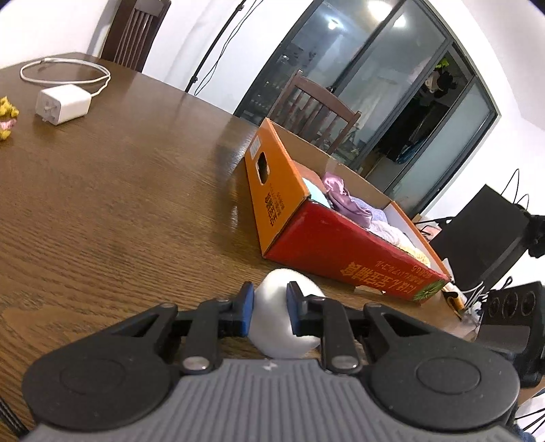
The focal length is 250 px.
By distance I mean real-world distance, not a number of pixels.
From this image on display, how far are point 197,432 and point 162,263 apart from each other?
0.138 meters

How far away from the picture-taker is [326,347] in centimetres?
6.8

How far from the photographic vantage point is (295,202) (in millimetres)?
201

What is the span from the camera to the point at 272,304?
139mm

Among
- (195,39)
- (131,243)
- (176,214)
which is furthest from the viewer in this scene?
(195,39)

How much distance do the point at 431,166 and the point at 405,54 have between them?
1.228 m

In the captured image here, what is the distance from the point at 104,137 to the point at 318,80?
1.973 m

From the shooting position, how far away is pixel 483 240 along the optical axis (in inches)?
21.98

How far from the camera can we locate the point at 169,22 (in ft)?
3.461

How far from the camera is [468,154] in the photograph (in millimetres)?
2162

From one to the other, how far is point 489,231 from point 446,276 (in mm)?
442

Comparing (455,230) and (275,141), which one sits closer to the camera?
(275,141)

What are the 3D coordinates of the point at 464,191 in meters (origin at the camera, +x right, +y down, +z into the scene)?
(2.255, -0.437, 2.325)

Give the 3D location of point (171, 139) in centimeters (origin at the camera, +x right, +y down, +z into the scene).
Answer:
(-12.7, -11.3, 29.3)

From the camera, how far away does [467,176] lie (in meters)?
2.258

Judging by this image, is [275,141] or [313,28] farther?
[313,28]

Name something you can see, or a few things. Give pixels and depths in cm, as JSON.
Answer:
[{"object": "black monitor", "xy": [477, 238], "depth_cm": 58.2}, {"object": "white foam puff", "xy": [283, 323], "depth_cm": 13.4}]

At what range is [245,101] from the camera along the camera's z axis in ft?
5.705
